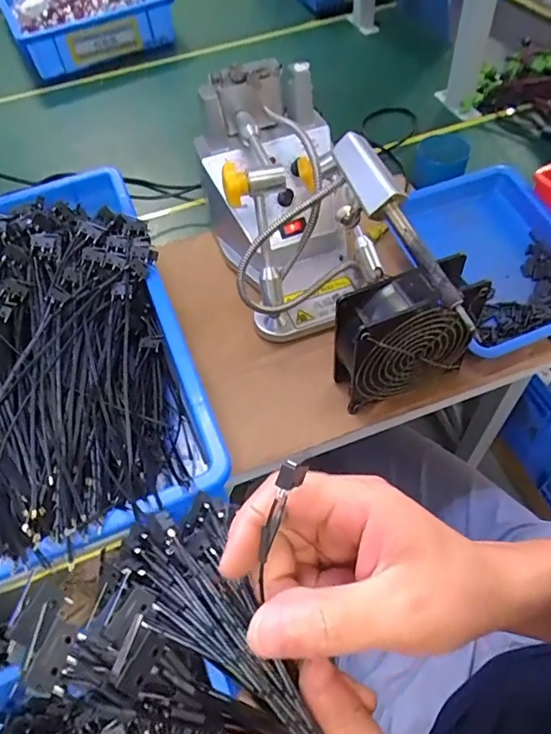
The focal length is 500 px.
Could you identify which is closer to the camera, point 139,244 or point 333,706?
point 333,706

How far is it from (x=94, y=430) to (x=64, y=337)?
94 millimetres

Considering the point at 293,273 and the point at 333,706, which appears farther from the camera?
the point at 293,273

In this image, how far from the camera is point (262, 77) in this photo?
510 millimetres

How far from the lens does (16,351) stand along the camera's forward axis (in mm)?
439

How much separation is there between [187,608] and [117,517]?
0.130 m

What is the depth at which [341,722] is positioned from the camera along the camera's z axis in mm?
221

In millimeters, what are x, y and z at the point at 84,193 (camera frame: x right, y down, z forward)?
(-222, -201, 583)

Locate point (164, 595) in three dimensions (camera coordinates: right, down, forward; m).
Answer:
(-0.052, 0.108, 0.238)

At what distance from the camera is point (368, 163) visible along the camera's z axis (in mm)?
380

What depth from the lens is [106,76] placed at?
0.926m

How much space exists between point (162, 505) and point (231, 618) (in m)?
0.137

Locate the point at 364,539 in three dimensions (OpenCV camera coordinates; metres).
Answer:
(0.040, 0.076, 0.223)

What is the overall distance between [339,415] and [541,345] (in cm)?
20.5

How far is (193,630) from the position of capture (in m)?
0.228

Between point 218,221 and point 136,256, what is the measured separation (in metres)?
0.124

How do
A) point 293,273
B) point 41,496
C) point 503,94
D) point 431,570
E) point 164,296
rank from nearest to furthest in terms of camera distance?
1. point 431,570
2. point 41,496
3. point 164,296
4. point 293,273
5. point 503,94

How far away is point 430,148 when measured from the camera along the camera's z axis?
621 millimetres

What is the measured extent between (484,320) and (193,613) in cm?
41.0

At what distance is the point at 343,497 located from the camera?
0.229 meters

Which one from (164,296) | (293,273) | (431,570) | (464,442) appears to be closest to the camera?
(431,570)

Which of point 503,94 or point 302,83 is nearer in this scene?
point 302,83

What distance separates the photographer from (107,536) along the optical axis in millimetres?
339
